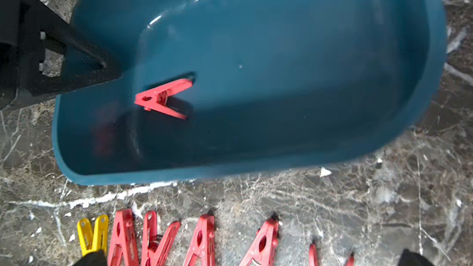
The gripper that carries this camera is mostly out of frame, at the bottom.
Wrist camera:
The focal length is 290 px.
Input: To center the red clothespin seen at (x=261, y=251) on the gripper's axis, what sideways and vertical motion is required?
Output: right: 0.7 centimetres, down: 10.6 centimetres
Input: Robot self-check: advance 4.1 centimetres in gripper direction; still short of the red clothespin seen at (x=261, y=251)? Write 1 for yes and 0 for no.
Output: 1
